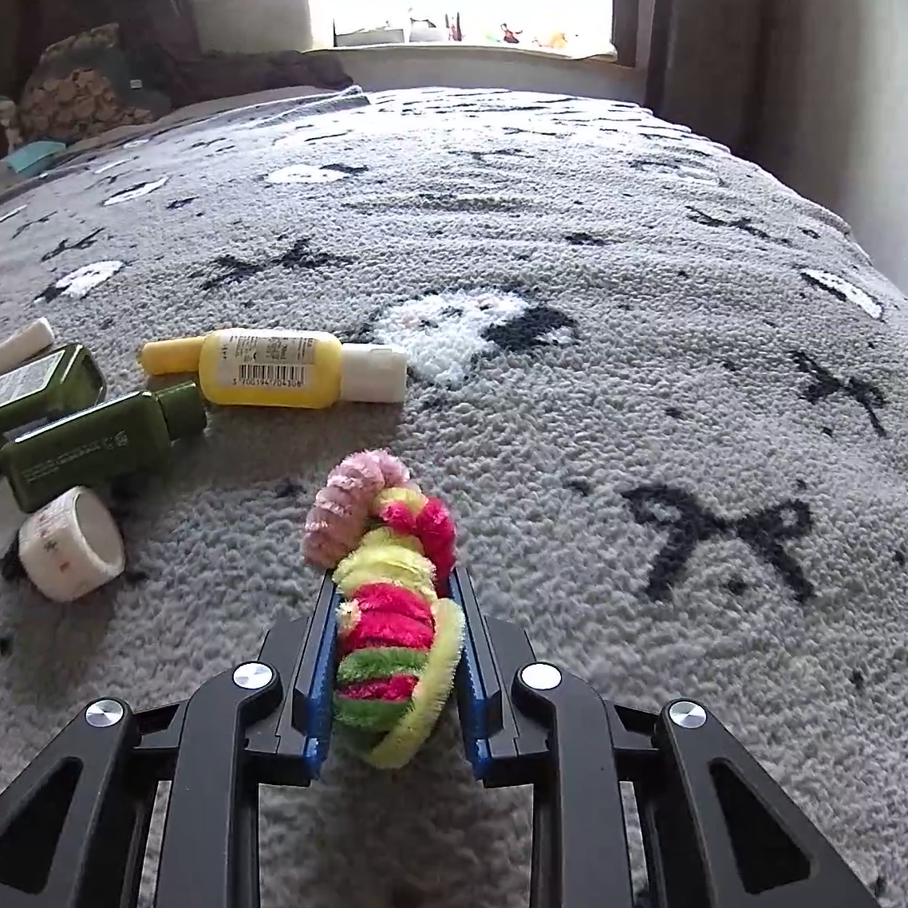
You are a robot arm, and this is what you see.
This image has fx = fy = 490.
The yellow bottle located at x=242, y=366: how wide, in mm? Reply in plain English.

The yellow bottle located at x=242, y=366 measures 30 mm across.

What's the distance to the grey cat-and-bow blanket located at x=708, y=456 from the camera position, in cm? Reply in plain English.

From the viewpoint of this photo, the grey cat-and-bow blanket located at x=708, y=456 is 16.2 cm away.

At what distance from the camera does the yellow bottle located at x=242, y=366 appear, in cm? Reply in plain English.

The distance from the camera to the yellow bottle located at x=242, y=366 is 18.0 cm.

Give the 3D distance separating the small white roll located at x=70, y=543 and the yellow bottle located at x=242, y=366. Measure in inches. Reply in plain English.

The yellow bottle located at x=242, y=366 lies at a distance from the small white roll located at x=70, y=543 of about 3.6 in.

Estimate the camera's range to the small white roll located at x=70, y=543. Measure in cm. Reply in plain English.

The small white roll located at x=70, y=543 is at a depth of 12.8 cm.

